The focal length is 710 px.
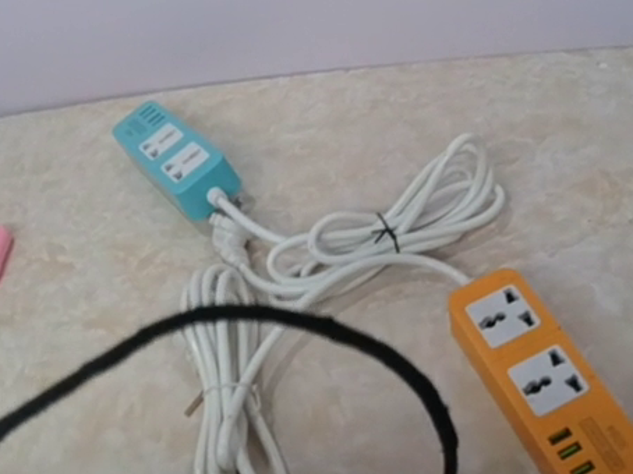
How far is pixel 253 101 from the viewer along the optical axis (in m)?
0.655

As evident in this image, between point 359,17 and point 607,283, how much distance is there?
0.316 m

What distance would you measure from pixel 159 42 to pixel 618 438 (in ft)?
1.732

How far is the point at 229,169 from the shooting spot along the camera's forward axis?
53.7cm

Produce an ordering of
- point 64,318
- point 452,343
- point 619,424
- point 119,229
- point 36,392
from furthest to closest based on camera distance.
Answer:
point 119,229
point 64,318
point 36,392
point 452,343
point 619,424

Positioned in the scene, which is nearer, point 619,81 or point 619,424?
point 619,424

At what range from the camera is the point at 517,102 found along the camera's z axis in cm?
56.5

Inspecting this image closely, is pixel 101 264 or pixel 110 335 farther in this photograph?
pixel 101 264

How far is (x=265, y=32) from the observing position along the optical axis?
0.633 m

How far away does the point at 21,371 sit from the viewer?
0.516m

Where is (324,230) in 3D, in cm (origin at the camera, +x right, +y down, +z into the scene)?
(0.5, -0.4, 49.0)

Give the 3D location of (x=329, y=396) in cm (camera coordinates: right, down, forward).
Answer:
(0.8, 10.0, 43.7)

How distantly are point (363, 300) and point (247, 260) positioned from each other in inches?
3.64

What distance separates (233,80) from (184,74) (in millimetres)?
49

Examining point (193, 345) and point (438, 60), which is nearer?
point (193, 345)

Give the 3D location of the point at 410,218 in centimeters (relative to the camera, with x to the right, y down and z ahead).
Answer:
(6.3, -1.3, 47.2)

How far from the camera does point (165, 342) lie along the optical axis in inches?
19.61

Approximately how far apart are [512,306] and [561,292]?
54 mm

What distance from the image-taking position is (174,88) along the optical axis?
2.305ft

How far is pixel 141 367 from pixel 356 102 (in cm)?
29.1

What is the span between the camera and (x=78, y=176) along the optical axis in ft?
2.135

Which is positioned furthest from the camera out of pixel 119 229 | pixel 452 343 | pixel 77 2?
pixel 77 2

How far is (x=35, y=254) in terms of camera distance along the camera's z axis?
597 mm
